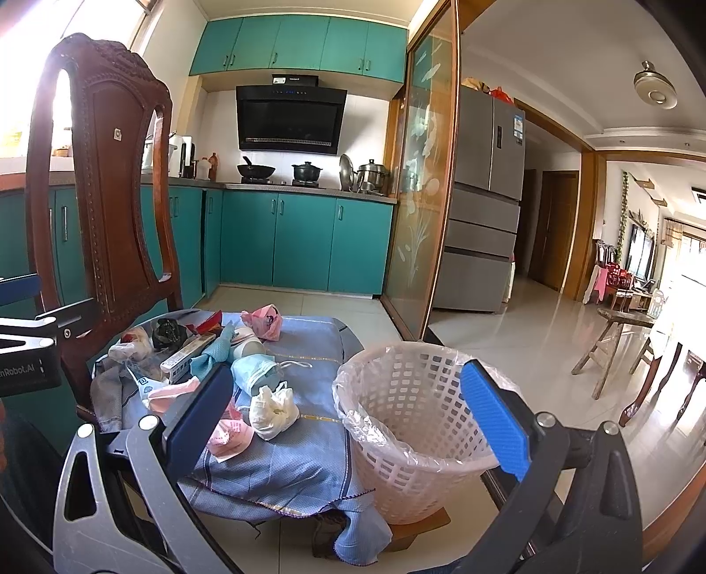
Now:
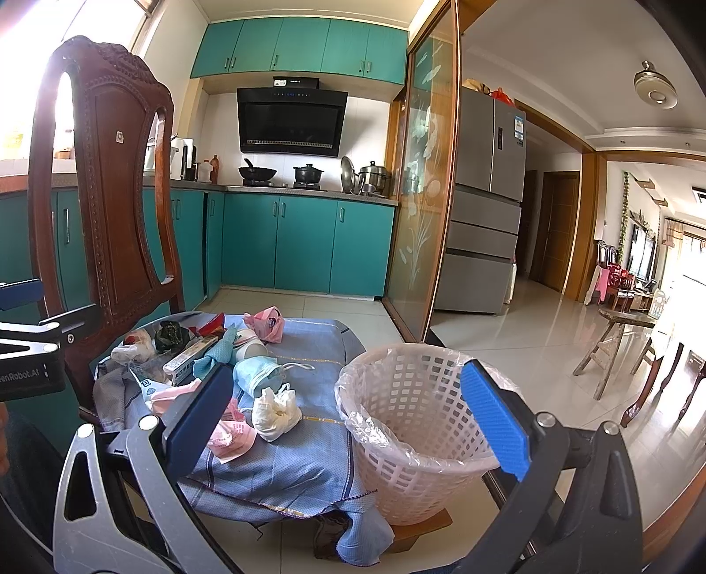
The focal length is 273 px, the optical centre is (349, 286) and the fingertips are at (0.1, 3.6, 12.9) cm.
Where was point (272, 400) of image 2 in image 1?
[270, 398]
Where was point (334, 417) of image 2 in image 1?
[332, 416]
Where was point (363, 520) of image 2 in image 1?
[361, 519]
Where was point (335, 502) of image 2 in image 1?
[333, 501]
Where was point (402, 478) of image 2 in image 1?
[400, 477]
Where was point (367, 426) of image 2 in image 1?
[365, 425]
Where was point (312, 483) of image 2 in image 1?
[309, 482]
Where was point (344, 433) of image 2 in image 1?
[342, 431]
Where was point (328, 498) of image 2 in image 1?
[325, 497]
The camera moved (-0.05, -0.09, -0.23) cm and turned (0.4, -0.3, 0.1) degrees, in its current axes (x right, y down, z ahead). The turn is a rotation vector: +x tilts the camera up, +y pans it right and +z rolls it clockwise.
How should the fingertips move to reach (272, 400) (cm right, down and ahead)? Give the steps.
Match in image 1: (270, 398)
Lens distortion: small
With the camera's turn undone = (270, 398) rotated by (-0.4, 0.3, -0.1) degrees = (272, 400)
Shift in x = 272 - 272 = 0 px, too small to triangulate
Depth by eye ~ 30.5 cm
Right of the camera ~ -9.4 cm
Down from the camera ~ 14.0 cm
Offset = (right, down, depth) - fingertips = (-9.4, 14.0, 30.5) - (0.1, 3.6, 12.9) = (-9.5, 10.4, 17.6) cm
Would the fingertips close on that exact spot? no
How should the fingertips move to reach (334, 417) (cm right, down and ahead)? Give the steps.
Match in image 1: (332, 416)
Lens distortion: small
With the camera's turn undone = (332, 416) rotated by (-0.4, 0.3, -0.1) degrees = (334, 418)
Shift in y = 418 - 417 = 1 px, too small to triangulate
Depth by eye ~ 33.6 cm
Right of the camera ~ -2.0 cm
Down from the camera ~ 17.7 cm
Offset = (right, down, depth) - fingertips = (-2.0, 17.7, 33.6) - (0.1, 3.6, 12.9) = (-2.1, 14.1, 20.7) cm
Would the fingertips close on that exact spot? no
